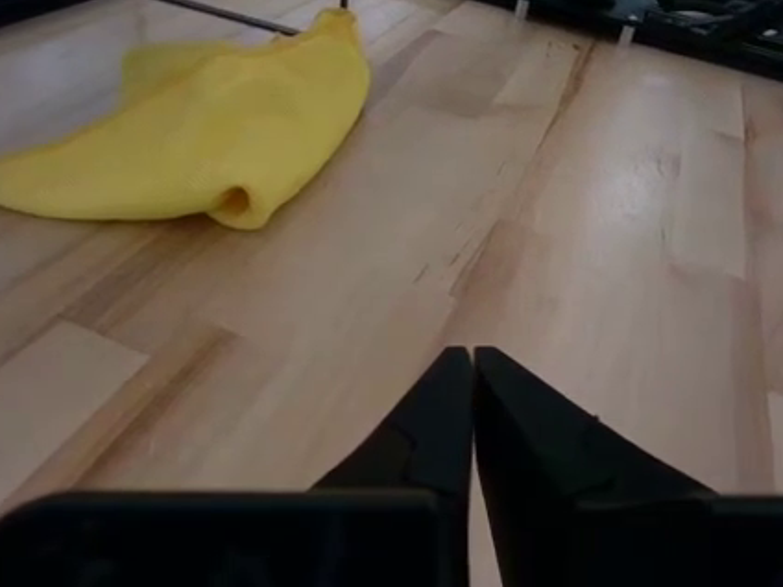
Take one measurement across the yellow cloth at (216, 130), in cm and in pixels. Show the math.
Real span ≈ 22.4 cm
Edge pixels: (8, 208), (370, 73)
Apparent span = √((370 - 8)² + (208 - 73)²) = 386 px
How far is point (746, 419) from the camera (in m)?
0.246
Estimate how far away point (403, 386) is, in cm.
23.4
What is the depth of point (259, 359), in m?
0.235
